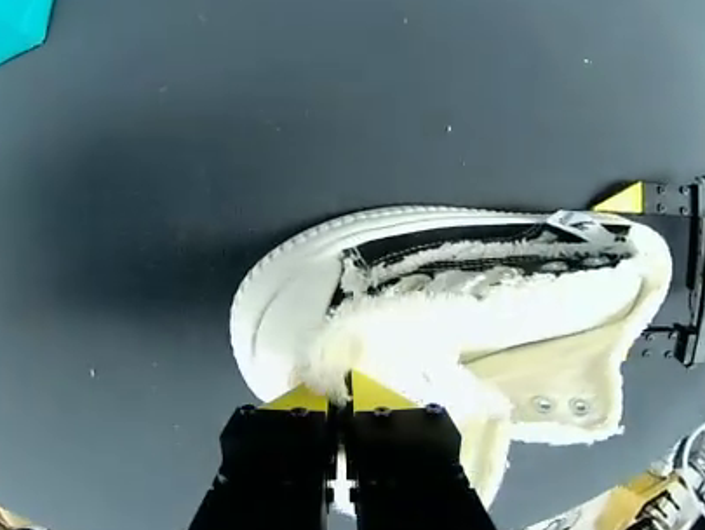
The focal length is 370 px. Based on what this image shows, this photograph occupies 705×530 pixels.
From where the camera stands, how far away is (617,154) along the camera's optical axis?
0.200 metres

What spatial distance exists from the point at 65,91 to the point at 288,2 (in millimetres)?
151

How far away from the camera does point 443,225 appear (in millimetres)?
190

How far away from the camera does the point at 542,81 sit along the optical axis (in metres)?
0.186

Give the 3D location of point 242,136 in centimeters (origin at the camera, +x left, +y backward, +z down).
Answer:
(5.7, -17.8, -6.7)

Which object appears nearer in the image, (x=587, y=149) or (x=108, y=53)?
(x=108, y=53)

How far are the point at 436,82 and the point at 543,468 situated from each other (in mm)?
307

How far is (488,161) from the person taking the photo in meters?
0.193

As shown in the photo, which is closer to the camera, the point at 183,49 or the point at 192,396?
the point at 183,49

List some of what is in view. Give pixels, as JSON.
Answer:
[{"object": "fleecy tongue", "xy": [436, 339]}]

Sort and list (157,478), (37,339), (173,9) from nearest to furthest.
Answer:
1. (173,9)
2. (37,339)
3. (157,478)

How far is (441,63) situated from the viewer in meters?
0.180

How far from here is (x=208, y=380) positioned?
0.202m

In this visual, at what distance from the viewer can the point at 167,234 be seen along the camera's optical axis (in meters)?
0.184

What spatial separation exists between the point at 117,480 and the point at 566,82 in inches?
17.25

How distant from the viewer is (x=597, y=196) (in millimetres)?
204

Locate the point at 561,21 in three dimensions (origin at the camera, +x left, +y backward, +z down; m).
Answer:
(-0.144, -0.179, -0.161)

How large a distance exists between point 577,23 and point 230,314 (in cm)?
29.7
